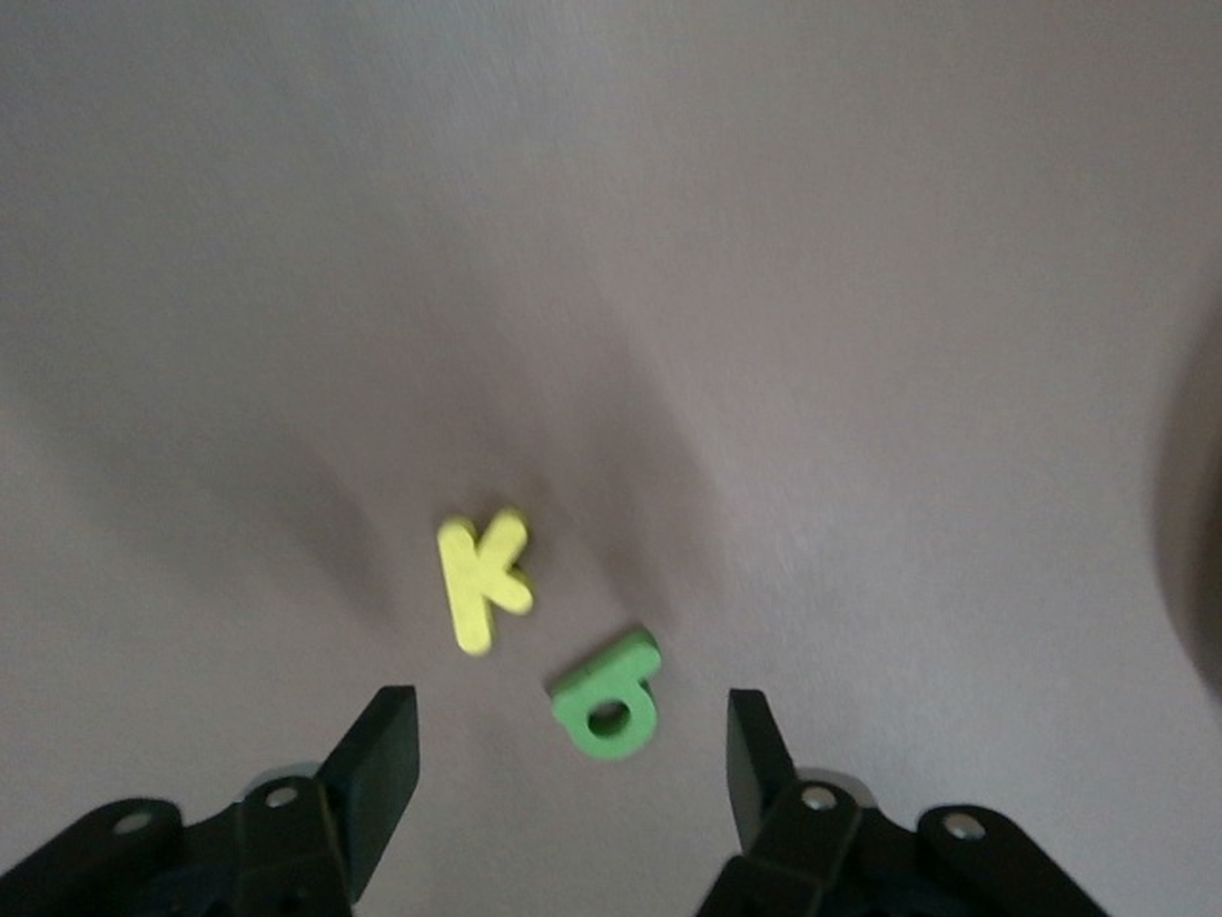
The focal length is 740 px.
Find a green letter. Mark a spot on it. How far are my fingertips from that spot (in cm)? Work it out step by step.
Where the fingertips would meet: at (570, 746), depth ≈ 16.4 cm
Green letter: at (608, 692), depth ≈ 19.2 cm
Ahead = object depth − fingertip depth = 19.2 − 16.4 = 2.8 cm
Right of the fingertips ≈ 0.8 cm
Down from the fingertips ≈ -0.4 cm
Distance = √(ahead² + right² + down²) = √(2.8² + 0.8² + (-0.4)²) = 2.9 cm
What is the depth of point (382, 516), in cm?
18.9
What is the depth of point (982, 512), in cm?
19.4
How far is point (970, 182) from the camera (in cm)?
17.9
